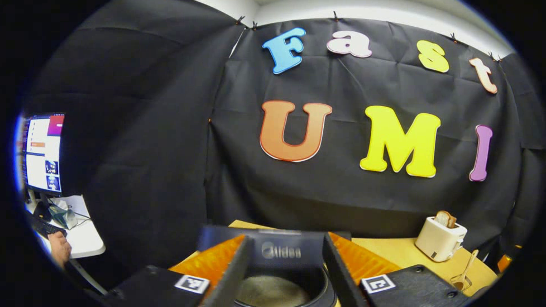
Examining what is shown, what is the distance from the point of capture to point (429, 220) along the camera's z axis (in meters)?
0.433

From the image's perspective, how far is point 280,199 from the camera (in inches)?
27.81

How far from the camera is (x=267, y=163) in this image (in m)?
0.728

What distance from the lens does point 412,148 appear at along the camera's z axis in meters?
0.517

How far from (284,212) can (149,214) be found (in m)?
0.637

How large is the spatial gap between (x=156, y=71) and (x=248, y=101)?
0.499m

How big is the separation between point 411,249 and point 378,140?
0.521 meters

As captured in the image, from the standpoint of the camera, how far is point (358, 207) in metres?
0.592

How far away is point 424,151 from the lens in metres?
0.493

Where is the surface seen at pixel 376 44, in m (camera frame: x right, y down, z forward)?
(0.467, -0.603, 0.591)

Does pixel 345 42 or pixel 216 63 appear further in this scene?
pixel 216 63

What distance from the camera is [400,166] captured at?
540mm

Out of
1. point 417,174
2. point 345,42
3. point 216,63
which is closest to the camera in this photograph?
point 417,174

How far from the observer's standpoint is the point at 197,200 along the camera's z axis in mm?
828

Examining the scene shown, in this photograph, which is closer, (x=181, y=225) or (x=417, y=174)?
(x=417, y=174)

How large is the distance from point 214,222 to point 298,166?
574 millimetres

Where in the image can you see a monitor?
(43, 152)

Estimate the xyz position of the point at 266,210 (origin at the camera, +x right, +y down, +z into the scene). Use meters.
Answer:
(-0.031, 0.279, 0.741)

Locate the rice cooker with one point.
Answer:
(281,300)
